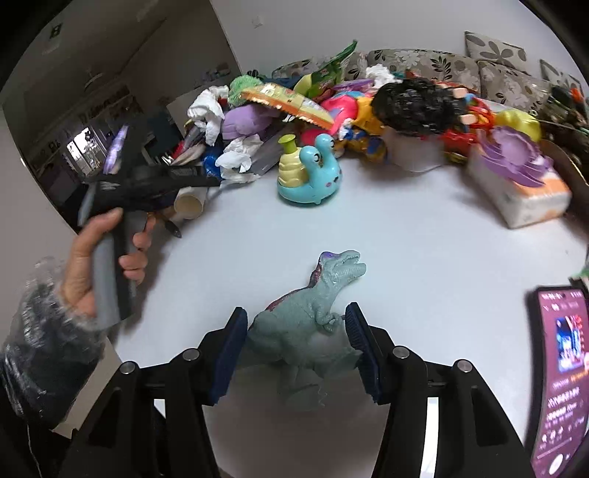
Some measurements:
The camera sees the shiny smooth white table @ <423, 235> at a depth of 160 mm.
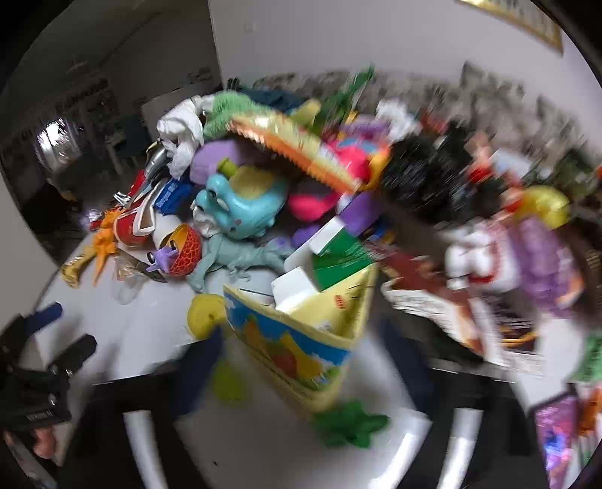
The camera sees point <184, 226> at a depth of 194 mm.
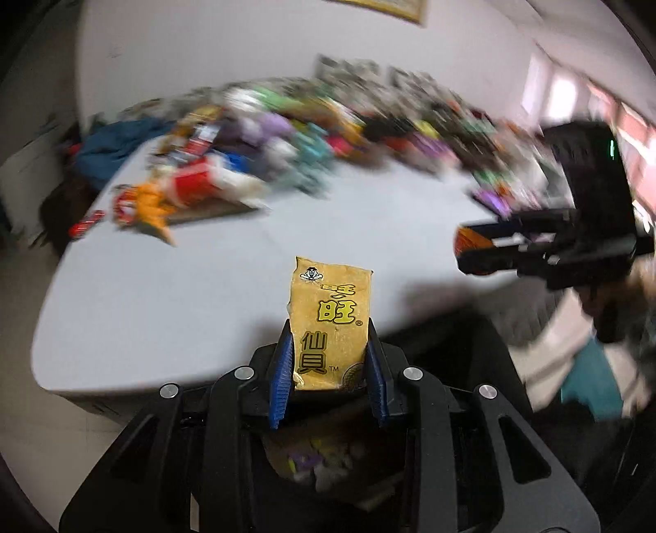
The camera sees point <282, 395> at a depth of 78 mm.
